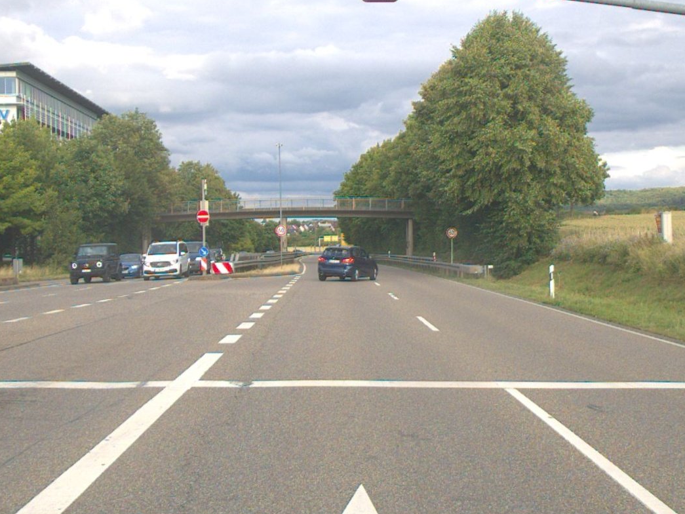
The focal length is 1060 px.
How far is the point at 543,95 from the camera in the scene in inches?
2277

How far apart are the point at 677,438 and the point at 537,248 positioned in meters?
46.5

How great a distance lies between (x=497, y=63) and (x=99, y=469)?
161 feet

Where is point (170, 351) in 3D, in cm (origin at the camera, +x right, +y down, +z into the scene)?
(-252, 132, 1555)

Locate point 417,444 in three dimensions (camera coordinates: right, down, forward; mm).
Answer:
(582, 1376, 8160)

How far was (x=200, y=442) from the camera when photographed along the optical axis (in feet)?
27.3

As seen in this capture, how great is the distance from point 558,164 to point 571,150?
106 centimetres

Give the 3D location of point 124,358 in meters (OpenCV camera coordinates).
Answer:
(-3.02, 1.34, 14.66)

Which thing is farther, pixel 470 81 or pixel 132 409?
pixel 470 81

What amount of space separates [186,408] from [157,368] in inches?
135

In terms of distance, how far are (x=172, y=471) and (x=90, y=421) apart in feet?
7.81

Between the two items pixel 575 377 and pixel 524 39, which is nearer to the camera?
pixel 575 377

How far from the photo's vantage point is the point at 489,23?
56.9m

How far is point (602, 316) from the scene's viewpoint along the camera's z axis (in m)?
23.4

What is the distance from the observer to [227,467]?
743 centimetres

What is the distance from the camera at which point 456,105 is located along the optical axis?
181ft

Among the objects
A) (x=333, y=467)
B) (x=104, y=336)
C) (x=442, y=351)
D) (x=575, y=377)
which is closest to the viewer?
(x=333, y=467)

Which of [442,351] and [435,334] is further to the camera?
[435,334]

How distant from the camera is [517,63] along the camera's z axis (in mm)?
55347

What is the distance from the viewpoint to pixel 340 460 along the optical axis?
7.58 m

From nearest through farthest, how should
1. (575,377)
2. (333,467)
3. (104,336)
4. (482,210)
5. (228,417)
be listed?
1. (333,467)
2. (228,417)
3. (575,377)
4. (104,336)
5. (482,210)

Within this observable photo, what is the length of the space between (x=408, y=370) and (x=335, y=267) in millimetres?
34374

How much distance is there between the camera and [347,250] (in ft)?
156
